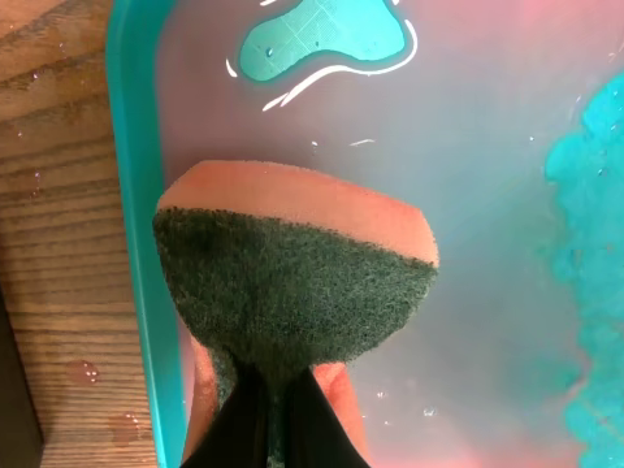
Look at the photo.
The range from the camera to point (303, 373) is 8.6 cm.
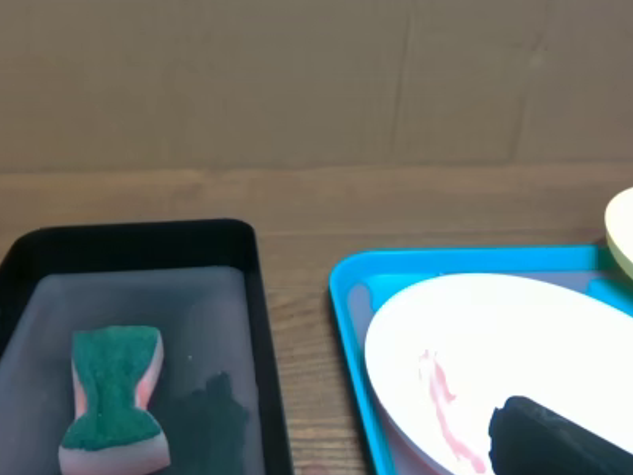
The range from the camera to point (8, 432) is 27.1 cm.
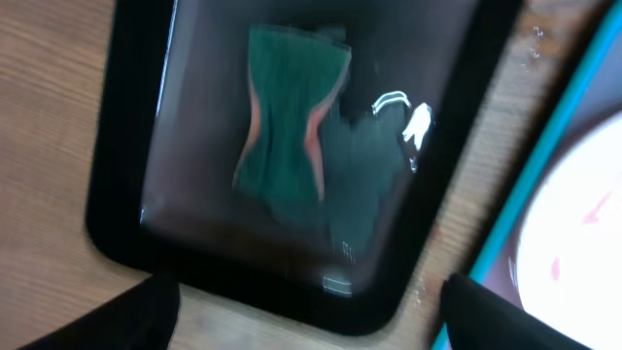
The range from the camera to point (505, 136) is 18.8 cm.
